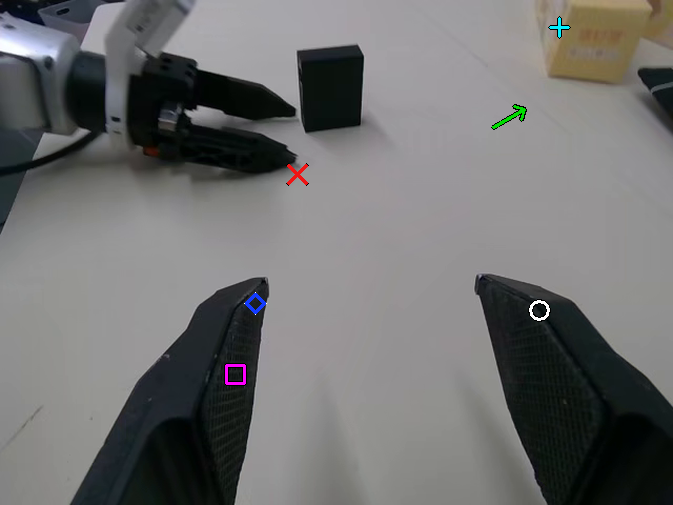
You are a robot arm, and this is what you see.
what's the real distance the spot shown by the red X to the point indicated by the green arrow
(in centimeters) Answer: 21.1
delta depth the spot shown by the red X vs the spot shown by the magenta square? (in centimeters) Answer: 22.1
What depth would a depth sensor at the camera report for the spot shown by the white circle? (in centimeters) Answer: 7.5
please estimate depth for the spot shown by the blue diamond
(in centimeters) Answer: 8.9
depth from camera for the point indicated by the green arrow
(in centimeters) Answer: 35.4
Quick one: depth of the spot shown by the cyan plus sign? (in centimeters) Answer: 36.1
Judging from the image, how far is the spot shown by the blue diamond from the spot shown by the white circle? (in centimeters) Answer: 5.6
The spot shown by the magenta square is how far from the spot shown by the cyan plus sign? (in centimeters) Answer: 42.3
